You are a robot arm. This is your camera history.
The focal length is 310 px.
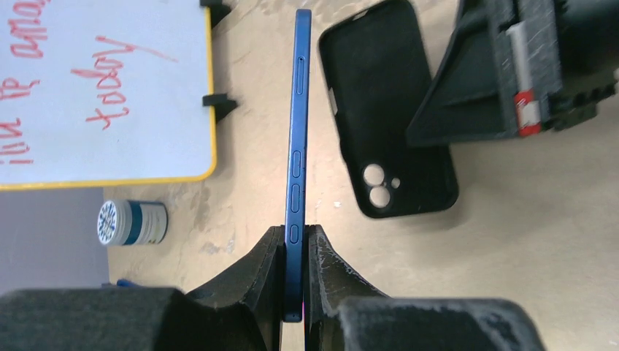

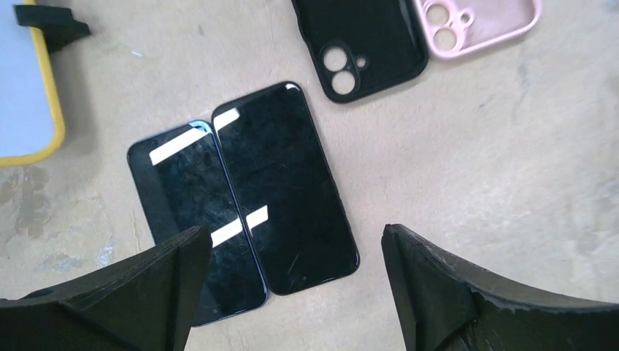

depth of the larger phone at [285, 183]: 22.7 centimetres
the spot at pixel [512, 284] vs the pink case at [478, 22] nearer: the spot at pixel [512, 284]
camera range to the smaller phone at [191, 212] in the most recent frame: 23.2 centimetres
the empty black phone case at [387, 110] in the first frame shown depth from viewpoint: 23.3 centimetres
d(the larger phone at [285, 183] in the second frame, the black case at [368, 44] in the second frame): 11.5 centimetres
